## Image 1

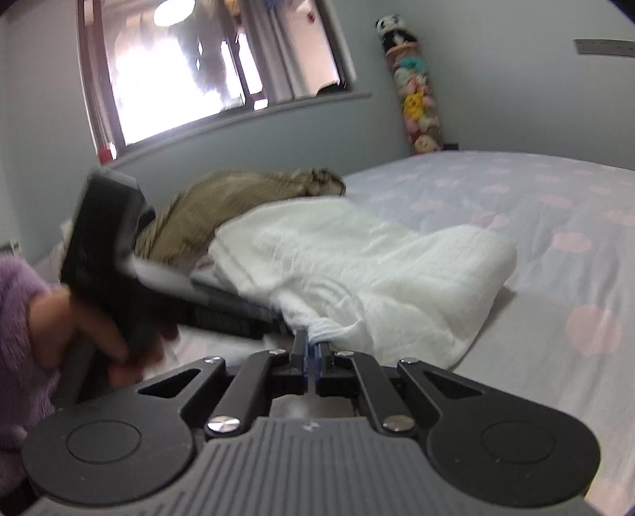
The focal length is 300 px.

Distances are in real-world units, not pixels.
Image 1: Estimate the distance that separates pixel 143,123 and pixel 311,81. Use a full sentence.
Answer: The Euclidean distance from pixel 143,123 to pixel 311,81 measures 4 feet.
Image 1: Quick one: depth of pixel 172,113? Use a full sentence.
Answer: From the look of it, pixel 172,113 is 5 feet from the camera.
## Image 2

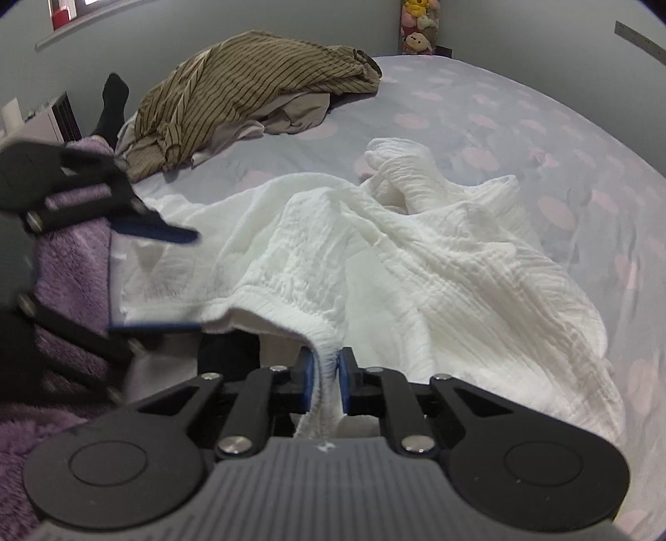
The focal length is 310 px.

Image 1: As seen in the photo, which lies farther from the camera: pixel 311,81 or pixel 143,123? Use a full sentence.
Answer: Measured from the camera, the farther of pixel 311,81 and pixel 143,123 is pixel 311,81.
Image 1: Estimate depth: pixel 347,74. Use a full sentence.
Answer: The distance from the camera to pixel 347,74 is 6 feet.
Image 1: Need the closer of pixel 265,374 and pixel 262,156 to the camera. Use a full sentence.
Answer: Of the two, pixel 265,374 and pixel 262,156, the one nearest the camera is pixel 265,374.
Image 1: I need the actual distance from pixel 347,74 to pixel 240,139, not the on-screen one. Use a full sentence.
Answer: The distance of pixel 347,74 from pixel 240,139 is about 3 feet.
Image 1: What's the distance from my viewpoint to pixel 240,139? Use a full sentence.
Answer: Pixel 240,139 appears at a camera distance of 5 feet.
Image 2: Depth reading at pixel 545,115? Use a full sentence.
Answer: The distance from the camera to pixel 545,115 is 2 feet.
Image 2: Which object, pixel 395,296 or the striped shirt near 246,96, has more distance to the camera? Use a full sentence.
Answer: Of pixel 395,296 and the striped shirt near 246,96, the one farther from the camera is the striped shirt near 246,96.
